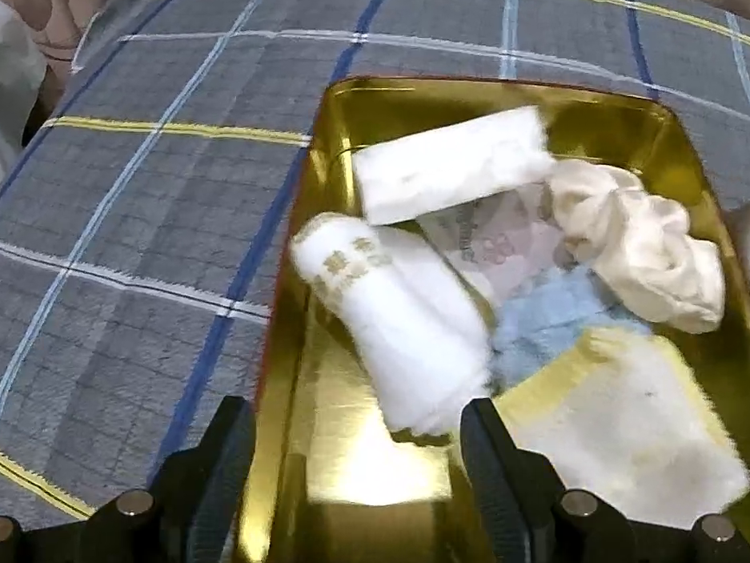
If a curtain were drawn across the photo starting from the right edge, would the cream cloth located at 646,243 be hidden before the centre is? Yes.
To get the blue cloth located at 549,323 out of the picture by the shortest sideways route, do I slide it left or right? Right.
